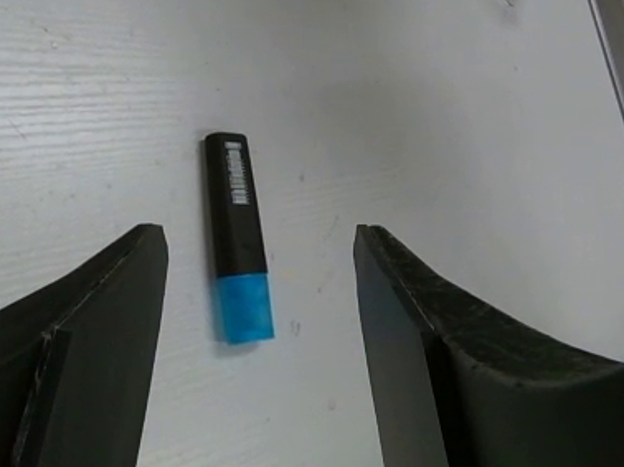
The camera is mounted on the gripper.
Query: How far away from the viewer does the black marker at <240, 263> sit?
Result: 0.311 metres
Query: How far sideways must you move the gripper to be aligned with the black marker at <240, 263>?
Result: 0.015 metres left
